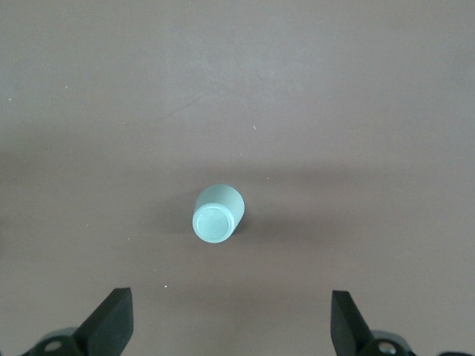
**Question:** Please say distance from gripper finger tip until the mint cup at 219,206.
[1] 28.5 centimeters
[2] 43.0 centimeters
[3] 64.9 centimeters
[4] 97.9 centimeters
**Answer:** [1] 28.5 centimeters

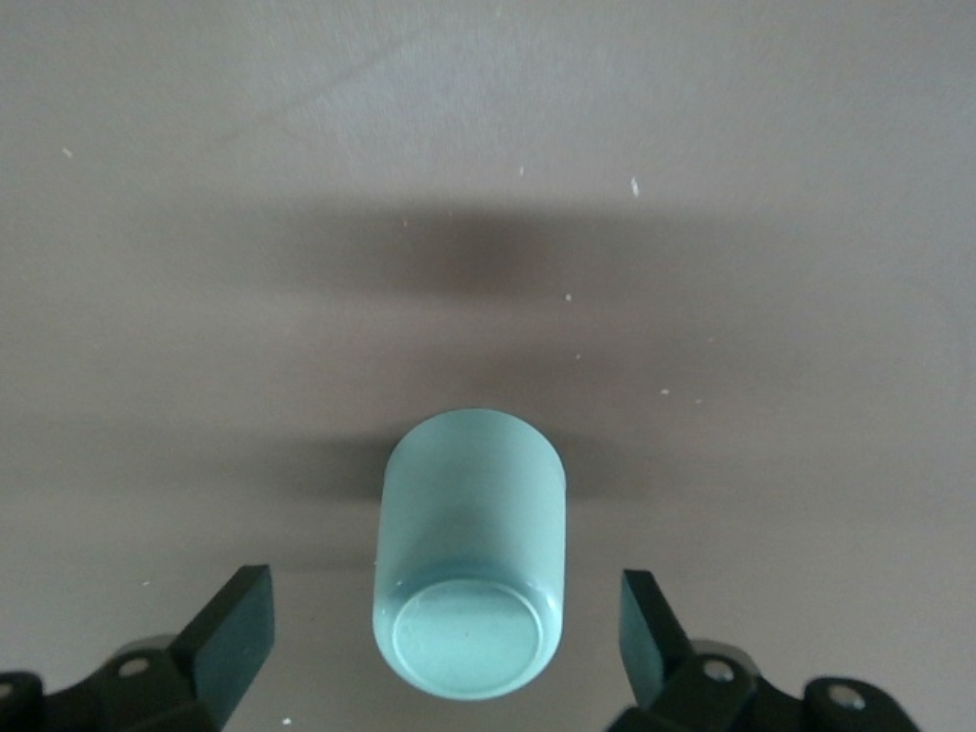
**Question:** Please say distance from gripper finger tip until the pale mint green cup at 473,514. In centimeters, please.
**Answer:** 2.5 centimeters

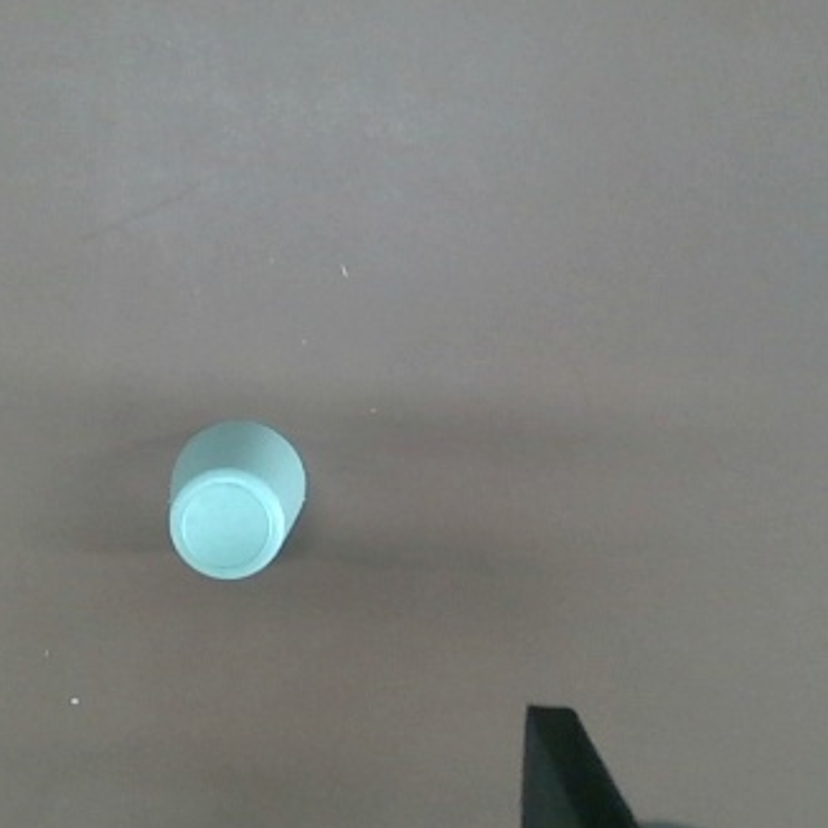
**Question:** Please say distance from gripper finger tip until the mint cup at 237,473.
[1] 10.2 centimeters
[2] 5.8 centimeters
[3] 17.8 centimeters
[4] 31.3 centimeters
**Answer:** [4] 31.3 centimeters

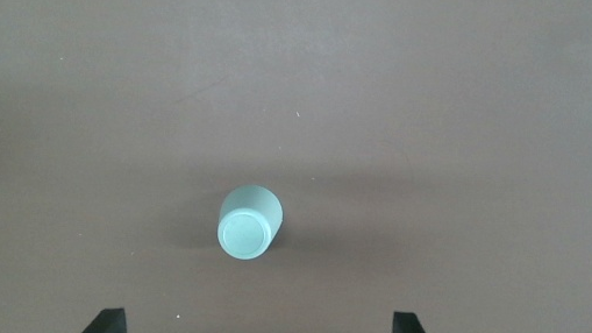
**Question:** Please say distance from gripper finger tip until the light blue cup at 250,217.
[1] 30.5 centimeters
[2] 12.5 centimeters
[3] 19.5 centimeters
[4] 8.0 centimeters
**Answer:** [1] 30.5 centimeters

